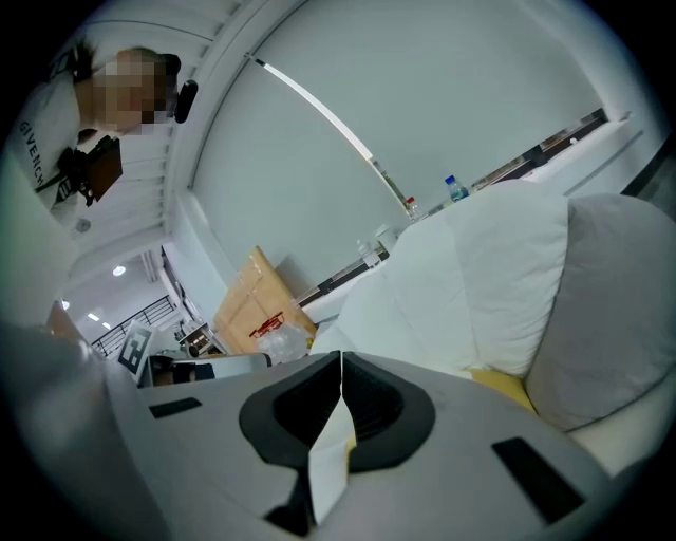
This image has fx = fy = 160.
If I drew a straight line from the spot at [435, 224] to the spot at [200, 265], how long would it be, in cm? 268.0
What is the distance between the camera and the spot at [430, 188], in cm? 72.0
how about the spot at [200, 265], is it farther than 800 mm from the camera Yes.
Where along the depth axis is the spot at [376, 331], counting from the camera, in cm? 46.7
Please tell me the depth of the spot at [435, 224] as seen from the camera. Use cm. 36.4
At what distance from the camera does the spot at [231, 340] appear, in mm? 2195
